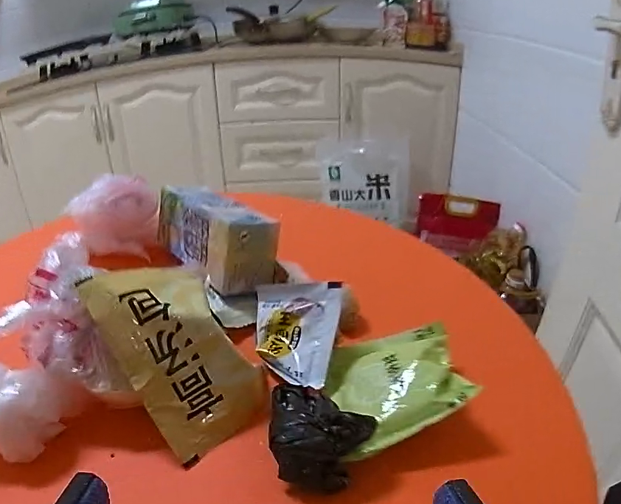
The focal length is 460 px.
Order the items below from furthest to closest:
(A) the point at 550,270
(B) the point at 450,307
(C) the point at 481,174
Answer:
(C) the point at 481,174 > (A) the point at 550,270 > (B) the point at 450,307

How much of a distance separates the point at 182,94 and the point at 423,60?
0.82 meters

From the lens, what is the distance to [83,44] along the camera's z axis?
1569 mm

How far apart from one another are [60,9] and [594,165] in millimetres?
2249

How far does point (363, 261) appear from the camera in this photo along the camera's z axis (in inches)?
13.97

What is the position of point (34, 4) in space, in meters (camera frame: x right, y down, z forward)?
(-1.278, -1.302, 1.761)

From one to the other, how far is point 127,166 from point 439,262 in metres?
1.53

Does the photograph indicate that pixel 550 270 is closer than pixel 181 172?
Yes

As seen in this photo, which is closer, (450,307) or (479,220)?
(450,307)

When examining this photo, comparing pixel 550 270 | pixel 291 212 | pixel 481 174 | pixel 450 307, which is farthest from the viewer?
pixel 481 174

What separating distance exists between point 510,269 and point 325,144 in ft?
2.50

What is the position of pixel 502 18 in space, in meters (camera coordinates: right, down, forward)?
(0.563, -0.704, 1.158)

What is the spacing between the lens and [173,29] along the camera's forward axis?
1.58 metres

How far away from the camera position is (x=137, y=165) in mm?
1635

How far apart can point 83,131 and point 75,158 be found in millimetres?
118

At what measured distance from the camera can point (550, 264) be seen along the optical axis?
41.07 inches

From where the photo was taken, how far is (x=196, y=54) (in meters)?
1.46

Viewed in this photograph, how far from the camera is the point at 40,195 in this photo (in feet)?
5.45

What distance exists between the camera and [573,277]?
74.9 cm

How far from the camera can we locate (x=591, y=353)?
0.66 m

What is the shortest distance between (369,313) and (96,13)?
2209 millimetres

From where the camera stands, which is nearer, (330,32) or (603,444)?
(603,444)

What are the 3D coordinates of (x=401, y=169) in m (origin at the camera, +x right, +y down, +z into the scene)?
(0.314, -0.292, 1.577)
